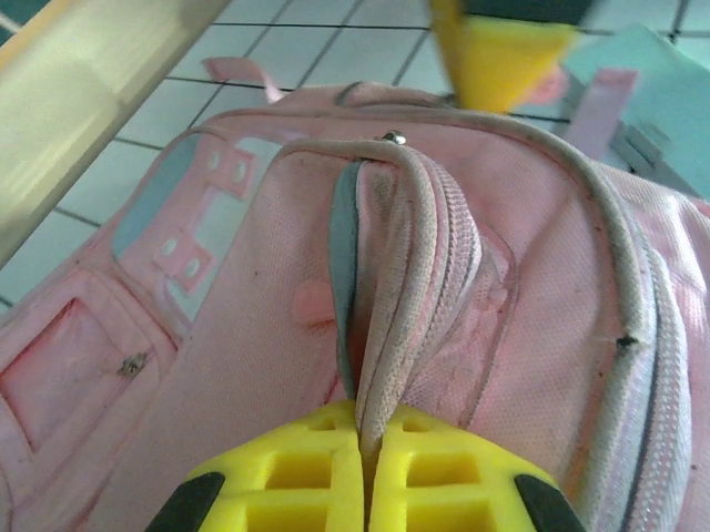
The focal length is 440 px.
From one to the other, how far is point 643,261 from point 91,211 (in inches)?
18.56

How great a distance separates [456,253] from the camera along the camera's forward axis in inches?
3.59

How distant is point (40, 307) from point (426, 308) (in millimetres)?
297

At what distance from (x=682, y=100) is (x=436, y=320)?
28.6cm

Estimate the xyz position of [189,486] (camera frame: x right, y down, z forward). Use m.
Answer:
(-0.023, 0.031, 0.061)

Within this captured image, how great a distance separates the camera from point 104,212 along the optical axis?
16.82 inches

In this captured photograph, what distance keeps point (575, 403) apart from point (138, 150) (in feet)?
1.605

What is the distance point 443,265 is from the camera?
8.9 centimetres

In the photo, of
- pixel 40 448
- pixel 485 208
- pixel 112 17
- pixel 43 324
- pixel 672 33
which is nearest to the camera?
pixel 485 208

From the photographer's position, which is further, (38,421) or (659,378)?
(38,421)

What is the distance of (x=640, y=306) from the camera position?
0.297 feet

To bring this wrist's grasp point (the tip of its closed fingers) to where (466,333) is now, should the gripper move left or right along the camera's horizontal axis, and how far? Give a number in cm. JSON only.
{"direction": "right", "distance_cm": 2.5}

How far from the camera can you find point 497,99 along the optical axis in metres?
0.148

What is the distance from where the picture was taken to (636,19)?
0.345m

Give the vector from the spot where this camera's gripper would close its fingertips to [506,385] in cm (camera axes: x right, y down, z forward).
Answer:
(3.3, -0.8, 0.3)

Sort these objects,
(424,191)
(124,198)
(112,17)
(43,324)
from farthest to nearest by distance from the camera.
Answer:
(112,17)
(124,198)
(43,324)
(424,191)

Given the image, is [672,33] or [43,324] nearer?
[43,324]

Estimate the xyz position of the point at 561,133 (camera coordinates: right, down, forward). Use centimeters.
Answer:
(15.0, -9.7, 31.3)

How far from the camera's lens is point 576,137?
0.302m

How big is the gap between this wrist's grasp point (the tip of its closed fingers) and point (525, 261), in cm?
5.8

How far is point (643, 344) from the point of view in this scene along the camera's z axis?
88 millimetres

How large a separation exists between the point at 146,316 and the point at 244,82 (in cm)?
31.3

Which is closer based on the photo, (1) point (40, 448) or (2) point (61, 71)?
(1) point (40, 448)

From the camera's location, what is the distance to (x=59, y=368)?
0.258 metres

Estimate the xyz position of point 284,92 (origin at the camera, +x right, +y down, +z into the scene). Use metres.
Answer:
(-0.068, -0.176, 0.437)

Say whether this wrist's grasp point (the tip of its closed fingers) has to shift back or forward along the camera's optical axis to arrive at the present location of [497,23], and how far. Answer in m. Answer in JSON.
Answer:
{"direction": "forward", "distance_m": 0.030}
